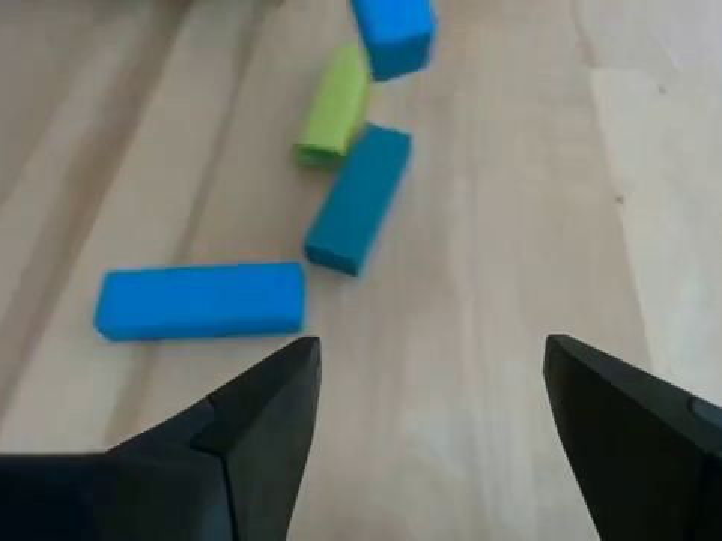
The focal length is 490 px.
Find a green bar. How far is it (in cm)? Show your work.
Location: (333, 102)
Endpoints: (312, 98), (363, 115)
Size in pixels = sqrt((363 - 312)^2 + (115 - 98)^2) = 54 px
Real size: about 2.6 cm
Depth = focal length * real size / size in pixels = 490 * 2.6 / 54 = 23.6 cm
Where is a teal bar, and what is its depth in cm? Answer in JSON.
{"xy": [357, 196], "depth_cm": 20.7}
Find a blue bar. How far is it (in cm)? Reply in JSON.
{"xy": [202, 301], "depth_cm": 18.0}
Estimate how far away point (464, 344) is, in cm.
18.7
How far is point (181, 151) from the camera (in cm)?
24.0
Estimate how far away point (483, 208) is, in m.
0.220
